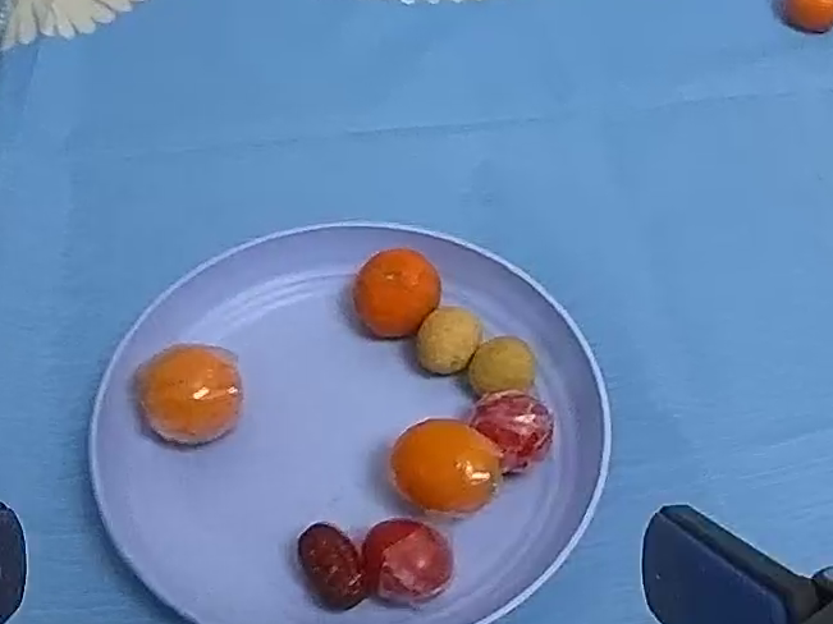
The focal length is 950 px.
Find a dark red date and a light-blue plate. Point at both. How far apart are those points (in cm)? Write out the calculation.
Dark red date: at (329, 556), depth: about 32.6 cm
Light-blue plate: at (209, 522), depth: about 35.5 cm
Difference across the image: about 4.7 cm
Depth difference = 35.5 - 32.6 = 2.9 cm
Straight-line distance = sqrt(difference across the image^2 + depth difference^2) = sqrt(4.7^2 + 2.9^2) = 5.5 cm
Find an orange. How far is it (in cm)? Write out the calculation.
Pixel: (443, 464)
Opposite edges: (400, 435), (489, 498)
Span in pixels = sqrt((489 - 400)^2 + (498 - 435)^2) = 109 px
Physical span: about 4.0 cm
Distance = focal length * physical span / span in pixels = 950 * 4.0 / 109 = 34.9 cm
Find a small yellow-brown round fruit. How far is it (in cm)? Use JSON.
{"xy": [449, 336], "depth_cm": 38.6}
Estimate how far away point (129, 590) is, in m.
0.337
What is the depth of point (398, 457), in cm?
34.4
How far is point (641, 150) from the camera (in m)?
0.483
